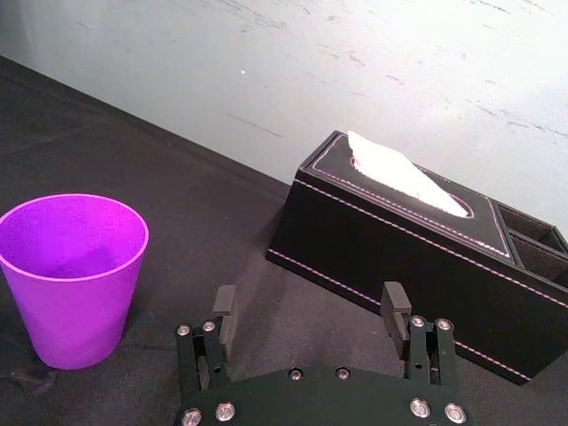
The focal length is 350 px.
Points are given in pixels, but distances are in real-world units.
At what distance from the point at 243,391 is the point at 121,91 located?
0.81 m

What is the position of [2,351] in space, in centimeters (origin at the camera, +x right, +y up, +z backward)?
(-15.4, -7.2, -18.8)

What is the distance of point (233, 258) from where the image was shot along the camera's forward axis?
0.997 ft

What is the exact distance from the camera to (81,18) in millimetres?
722

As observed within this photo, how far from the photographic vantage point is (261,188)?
41.1 cm

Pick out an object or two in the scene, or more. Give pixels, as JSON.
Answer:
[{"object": "purple cup", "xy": [72, 280]}]

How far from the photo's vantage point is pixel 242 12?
0.61 m

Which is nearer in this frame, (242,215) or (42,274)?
(42,274)

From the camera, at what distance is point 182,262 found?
0.924 ft

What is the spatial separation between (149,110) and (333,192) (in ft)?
2.11

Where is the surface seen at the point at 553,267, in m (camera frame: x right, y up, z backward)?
(0.220, -0.041, -0.286)

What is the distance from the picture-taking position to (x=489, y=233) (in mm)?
271

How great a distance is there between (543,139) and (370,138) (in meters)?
0.27

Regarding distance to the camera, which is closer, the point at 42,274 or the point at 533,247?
the point at 42,274

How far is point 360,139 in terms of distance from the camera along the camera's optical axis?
0.30m

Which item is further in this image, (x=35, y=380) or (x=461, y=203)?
(x=461, y=203)

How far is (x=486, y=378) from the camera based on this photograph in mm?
278

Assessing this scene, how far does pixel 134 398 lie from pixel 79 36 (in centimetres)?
82.2
